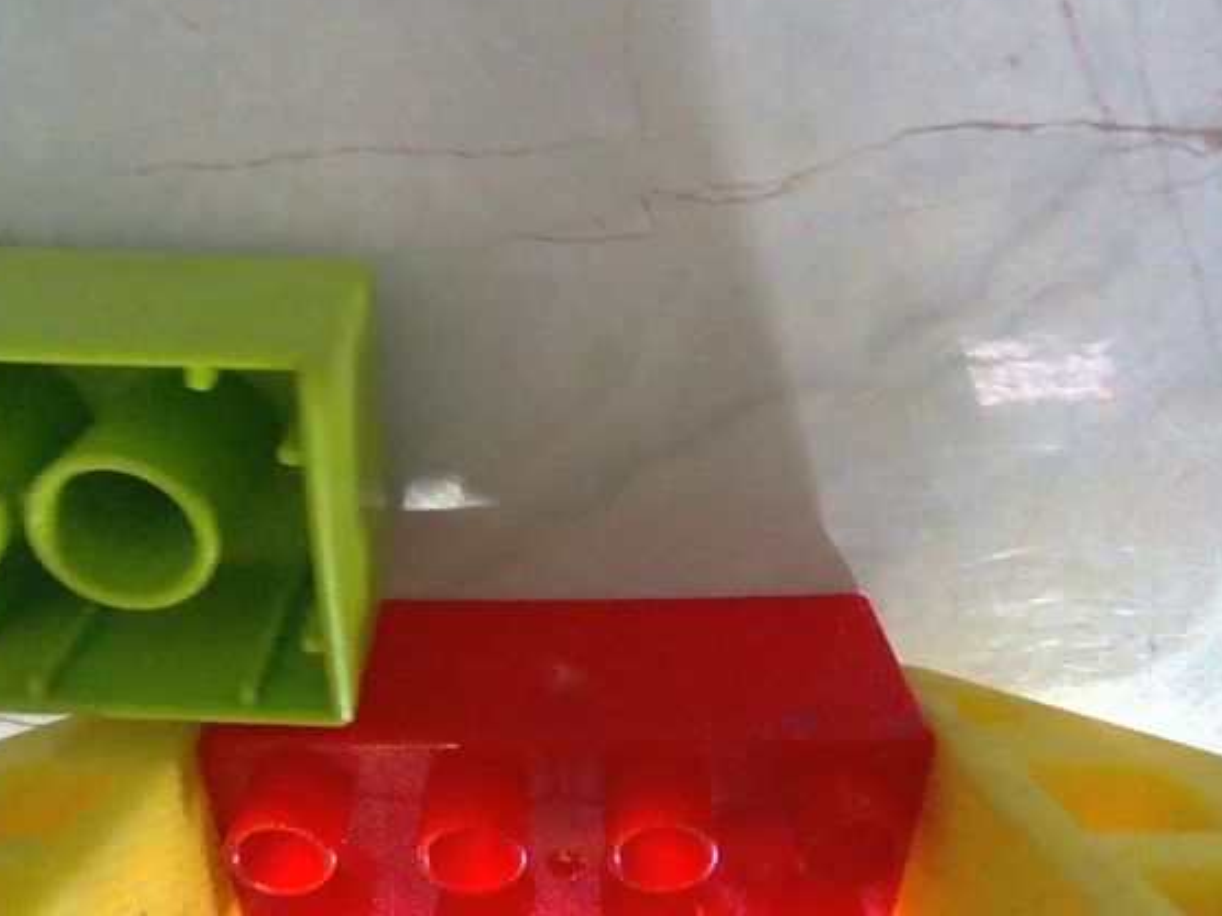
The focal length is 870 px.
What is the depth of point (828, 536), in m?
0.087
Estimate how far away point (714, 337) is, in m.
0.077
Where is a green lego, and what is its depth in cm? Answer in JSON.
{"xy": [177, 492], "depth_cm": 5.9}
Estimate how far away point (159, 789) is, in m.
0.067
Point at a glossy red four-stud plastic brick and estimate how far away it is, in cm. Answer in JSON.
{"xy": [549, 756], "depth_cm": 7.4}
